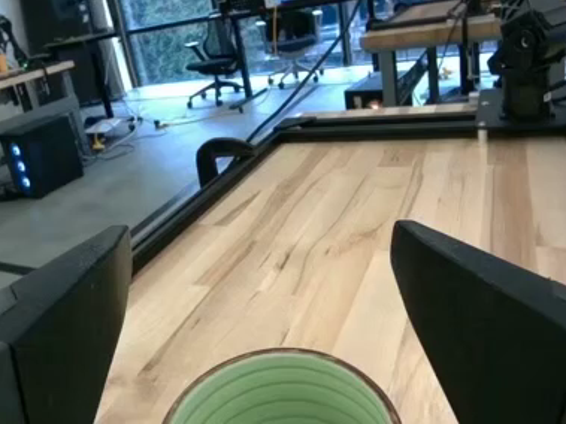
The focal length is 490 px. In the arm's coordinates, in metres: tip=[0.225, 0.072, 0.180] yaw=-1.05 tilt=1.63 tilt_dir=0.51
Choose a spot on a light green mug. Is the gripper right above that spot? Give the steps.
Light green mug: at (284, 385)
Going straight down, the gripper lands: below the image
Error right in the image ≈ 0.003 m
Error up in the image ≈ 0.070 m
Image right, in the arm's axes = (cos(yaw), sin(yaw)) = (cos(-1.05), sin(-1.05)) = (0.498, -0.867)
Image up, in the arm's axes = (-sin(yaw), cos(yaw)) = (0.867, 0.498)
Move = error right · image right + error up · image up = 0.003 · (0.498, -0.867) + 0.070 · (0.867, 0.498) = (0.062, 0.032) m
New position = tip + move = (0.225, 0.072) + (0.062, 0.032) = (0.287, 0.104) m
Distance to move = √(0.062² + 0.032²) = 0.070 m
Lined up (within 0.02 m)? 0.070 ≥ 0.02, so no
